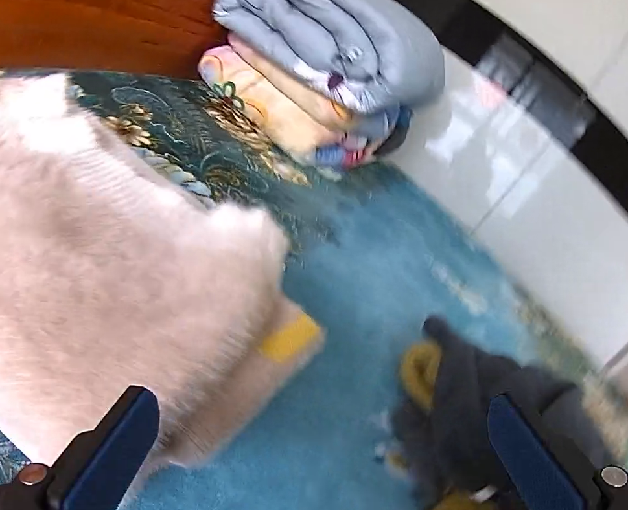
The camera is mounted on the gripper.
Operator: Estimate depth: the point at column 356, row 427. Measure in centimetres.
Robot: about 35 centimetres
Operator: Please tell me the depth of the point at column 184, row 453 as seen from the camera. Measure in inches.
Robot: about 6 inches
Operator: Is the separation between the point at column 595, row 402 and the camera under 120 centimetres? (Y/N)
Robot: Y
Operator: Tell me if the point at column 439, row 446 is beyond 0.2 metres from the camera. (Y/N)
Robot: Y
